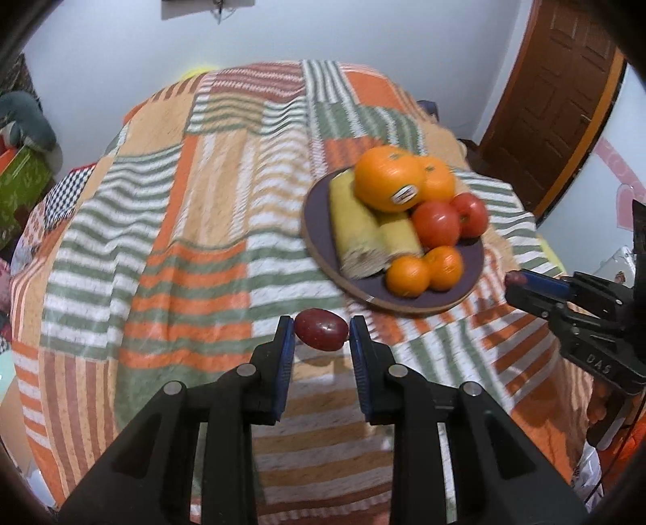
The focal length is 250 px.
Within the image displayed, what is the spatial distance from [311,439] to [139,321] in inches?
6.21

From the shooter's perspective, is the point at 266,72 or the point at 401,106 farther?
the point at 401,106

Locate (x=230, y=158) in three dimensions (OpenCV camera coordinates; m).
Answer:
(-0.117, -0.127, 0.274)

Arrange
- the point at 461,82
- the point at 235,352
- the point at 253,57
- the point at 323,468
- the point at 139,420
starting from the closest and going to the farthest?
the point at 139,420 < the point at 323,468 < the point at 235,352 < the point at 253,57 < the point at 461,82

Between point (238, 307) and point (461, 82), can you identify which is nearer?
point (238, 307)

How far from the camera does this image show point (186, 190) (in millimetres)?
245

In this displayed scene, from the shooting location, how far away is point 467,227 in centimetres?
21.8

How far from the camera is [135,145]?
26.7cm

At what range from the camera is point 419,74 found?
3.744 feet

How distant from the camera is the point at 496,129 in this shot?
149.1 cm

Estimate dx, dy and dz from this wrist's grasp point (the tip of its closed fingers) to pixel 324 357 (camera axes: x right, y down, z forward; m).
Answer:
(0.000, 0.034, 0.037)

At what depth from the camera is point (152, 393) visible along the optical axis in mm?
122

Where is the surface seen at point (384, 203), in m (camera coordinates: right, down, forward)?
(0.048, -0.046, 0.192)

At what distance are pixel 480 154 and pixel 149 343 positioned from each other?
243.4 cm

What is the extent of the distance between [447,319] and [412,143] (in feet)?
1.064

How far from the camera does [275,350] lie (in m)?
0.089

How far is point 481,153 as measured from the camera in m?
1.745

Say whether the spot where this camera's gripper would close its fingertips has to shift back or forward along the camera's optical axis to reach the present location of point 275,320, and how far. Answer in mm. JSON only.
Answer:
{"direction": "forward", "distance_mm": 50}

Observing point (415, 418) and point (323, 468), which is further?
point (323, 468)

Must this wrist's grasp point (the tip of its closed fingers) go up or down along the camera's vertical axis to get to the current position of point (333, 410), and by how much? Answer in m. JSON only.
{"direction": "down", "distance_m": 0.064}

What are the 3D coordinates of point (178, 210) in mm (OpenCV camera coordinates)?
(-158, -54, 232)

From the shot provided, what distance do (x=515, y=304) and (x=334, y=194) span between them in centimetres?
18.6

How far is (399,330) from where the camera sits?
0.186m

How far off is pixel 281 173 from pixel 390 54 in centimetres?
135.7

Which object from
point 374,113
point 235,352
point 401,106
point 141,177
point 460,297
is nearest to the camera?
point 235,352

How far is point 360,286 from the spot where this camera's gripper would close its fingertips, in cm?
7.0

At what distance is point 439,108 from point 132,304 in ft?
6.451
